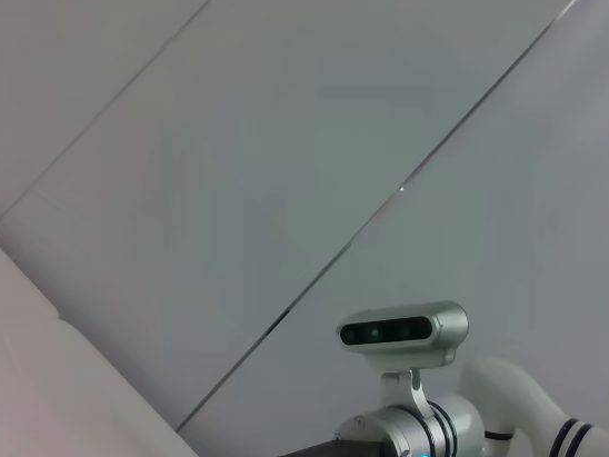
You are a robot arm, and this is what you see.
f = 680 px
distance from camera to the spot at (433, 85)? Close to 35.5 in.
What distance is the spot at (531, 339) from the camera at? Maybe 32.3 in.
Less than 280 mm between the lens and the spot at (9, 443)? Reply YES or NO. NO
